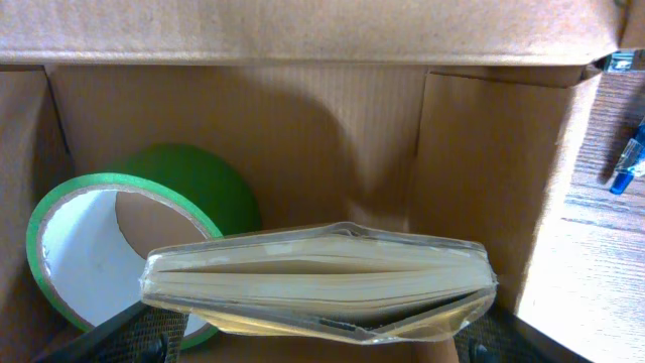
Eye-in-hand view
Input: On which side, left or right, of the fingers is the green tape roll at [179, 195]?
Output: Pretty sure it's left.
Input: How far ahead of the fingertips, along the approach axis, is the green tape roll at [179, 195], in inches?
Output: About 1.6 inches.
